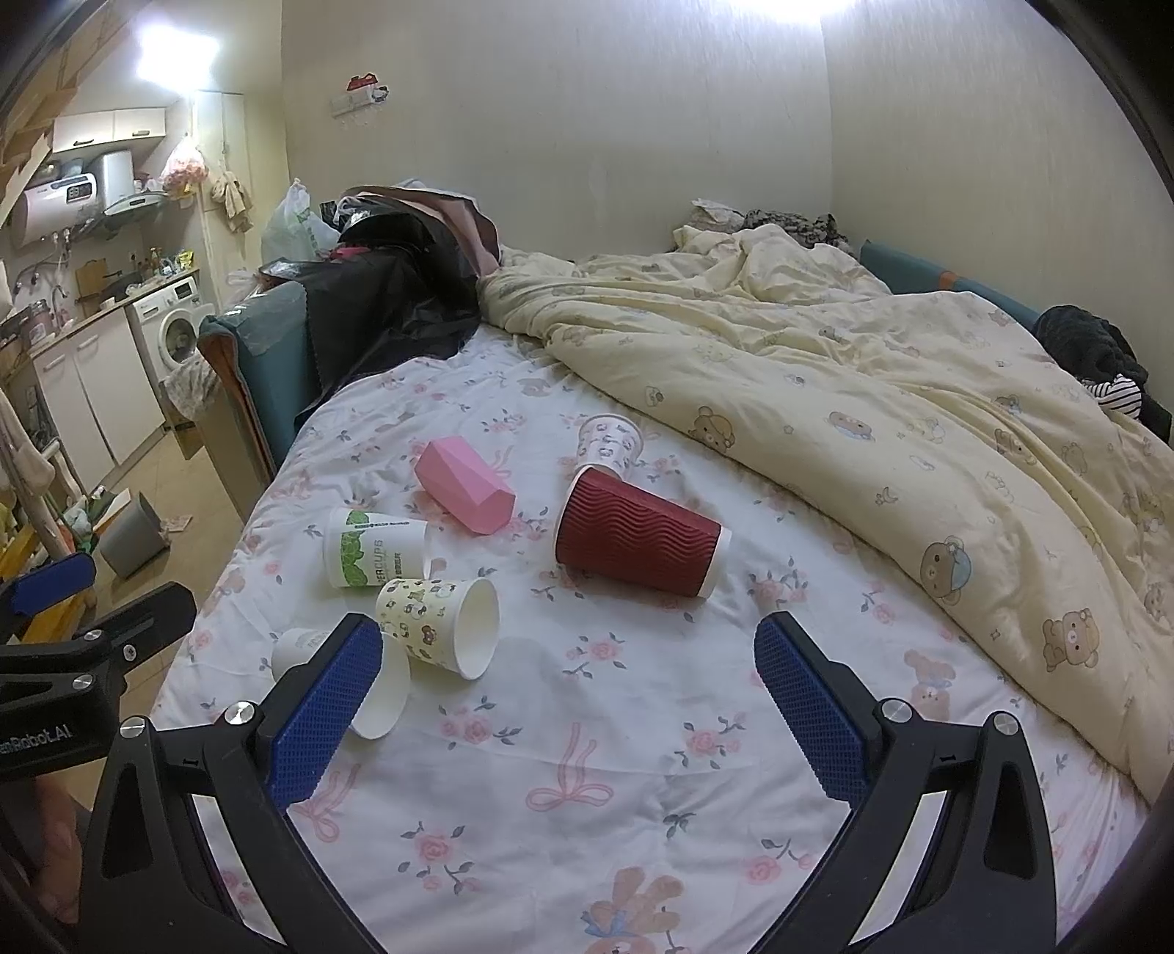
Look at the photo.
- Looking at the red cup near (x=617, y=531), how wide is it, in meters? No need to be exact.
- about 0.07 m
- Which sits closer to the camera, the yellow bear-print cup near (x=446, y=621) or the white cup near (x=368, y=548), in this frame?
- the yellow bear-print cup
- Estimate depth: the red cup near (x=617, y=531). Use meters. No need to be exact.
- about 0.34 m
